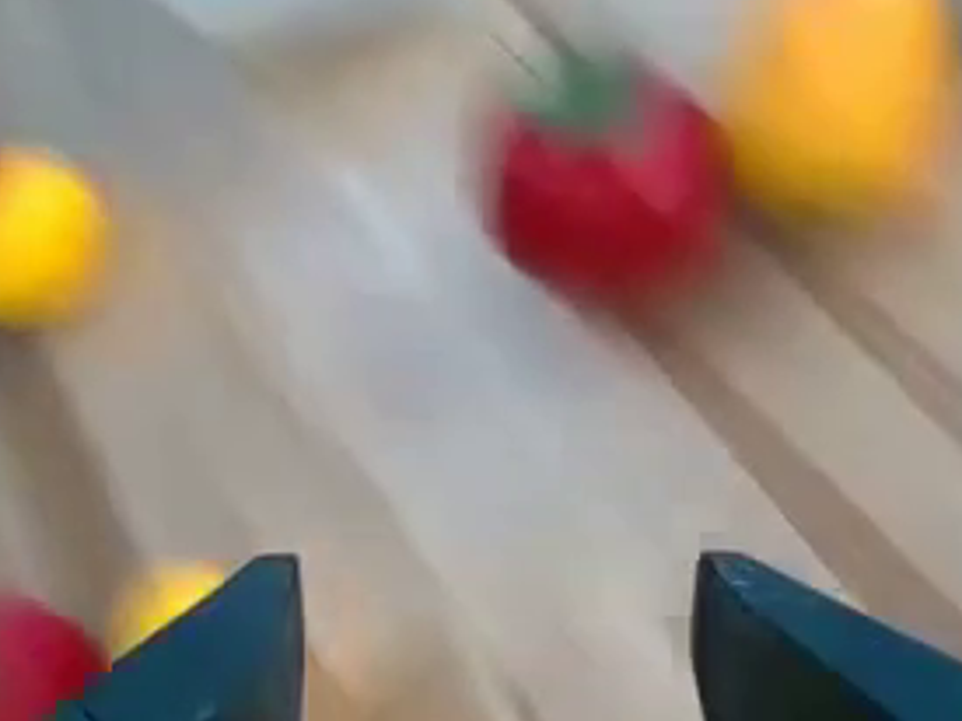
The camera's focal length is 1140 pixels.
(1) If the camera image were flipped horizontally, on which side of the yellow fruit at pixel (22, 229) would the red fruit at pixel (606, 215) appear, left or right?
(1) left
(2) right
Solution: (1) left
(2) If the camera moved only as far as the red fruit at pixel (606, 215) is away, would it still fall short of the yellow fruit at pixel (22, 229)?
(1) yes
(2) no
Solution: (1) yes
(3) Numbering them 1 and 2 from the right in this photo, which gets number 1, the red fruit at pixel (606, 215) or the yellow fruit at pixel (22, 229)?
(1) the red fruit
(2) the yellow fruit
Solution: (1) the red fruit
